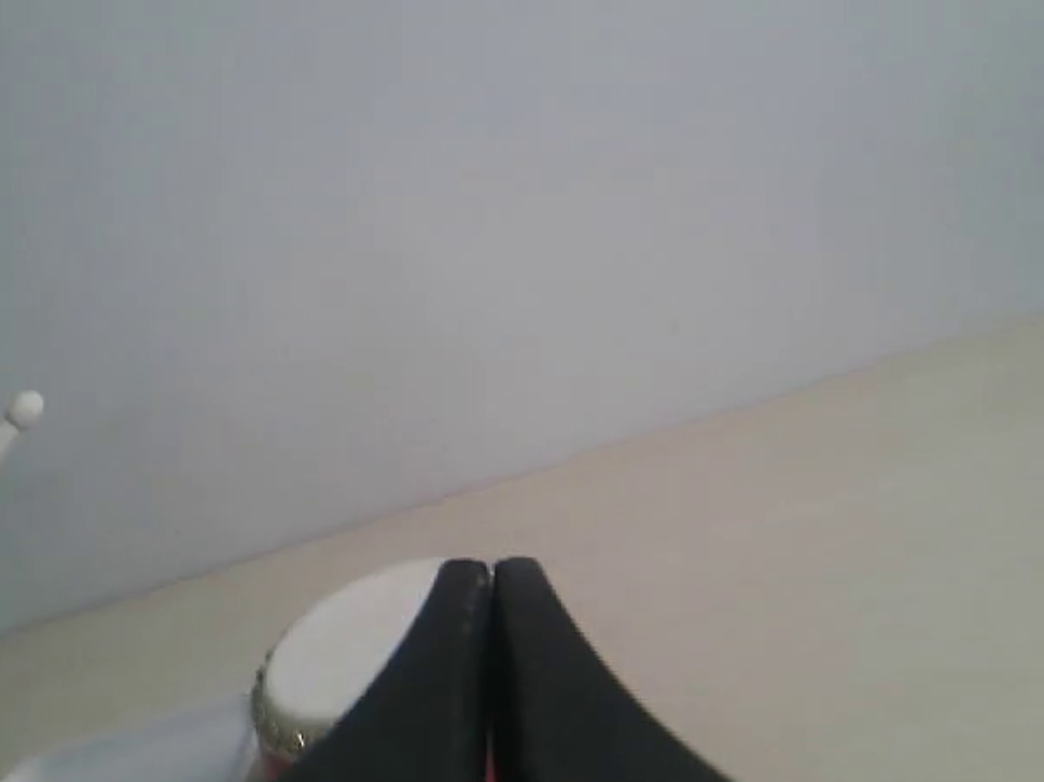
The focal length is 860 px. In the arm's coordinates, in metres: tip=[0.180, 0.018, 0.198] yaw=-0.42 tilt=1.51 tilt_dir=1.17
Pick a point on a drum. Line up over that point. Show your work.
Drum: pixel (338, 671)
Spot straight below the gripper: below the image
Offset right in the image ≈ -0.110 m
Offset up in the image ≈ 0.174 m
Image right, in the arm's axes = (cos(yaw), sin(yaw)) = (cos(-0.42), sin(-0.42)) = (0.913, -0.408)
Image up, in the arm's axes = (-sin(yaw), cos(yaw)) = (0.408, 0.913)
Move = offset right · image right + offset up · image up = -0.110 · (0.913, -0.408) + 0.174 · (0.408, 0.913) = (-0.029, 0.204) m
Target = tip + move = (0.180, 0.018) + (-0.029, 0.204) = (0.151, 0.222) m
Length of the move = √((-0.029)² + 0.204²) = 0.206 m
Lined up already (within 0.02 m)? 0.206 ≥ 0.02, so no
